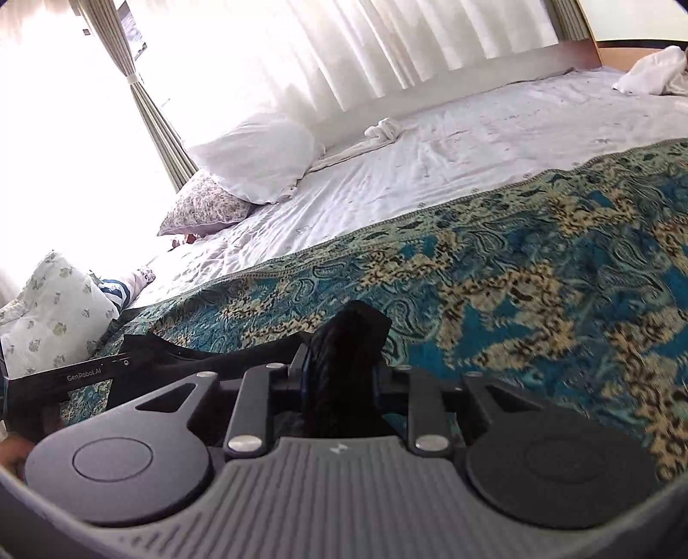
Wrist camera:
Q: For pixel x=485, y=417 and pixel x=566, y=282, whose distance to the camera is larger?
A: pixel x=566, y=282
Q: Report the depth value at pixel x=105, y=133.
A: approx. 1.33 m
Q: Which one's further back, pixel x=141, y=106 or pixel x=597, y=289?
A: pixel x=141, y=106
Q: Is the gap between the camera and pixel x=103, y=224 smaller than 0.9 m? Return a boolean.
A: false
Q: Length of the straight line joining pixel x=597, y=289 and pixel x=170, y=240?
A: approx. 1.70 m
